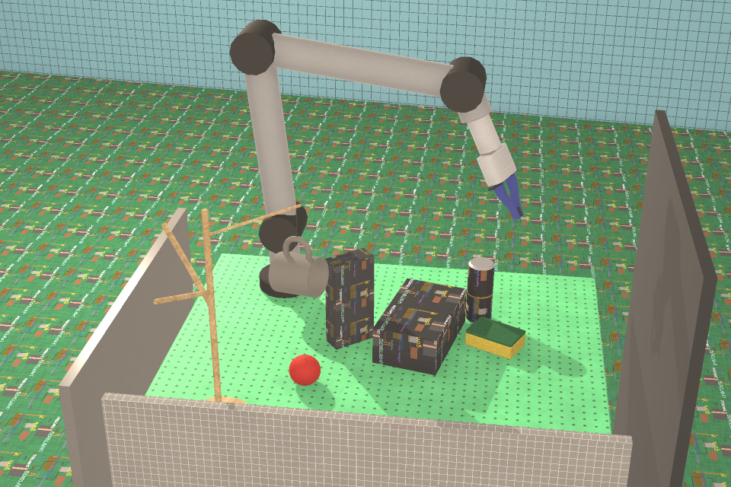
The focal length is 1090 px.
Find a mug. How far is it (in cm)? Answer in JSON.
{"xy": [298, 271], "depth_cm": 179.1}
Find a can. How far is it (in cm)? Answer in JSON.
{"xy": [480, 288], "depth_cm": 222.1}
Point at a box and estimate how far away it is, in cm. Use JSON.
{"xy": [419, 326], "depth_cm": 210.4}
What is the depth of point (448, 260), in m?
3.834
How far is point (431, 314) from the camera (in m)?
2.144
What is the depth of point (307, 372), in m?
2.034
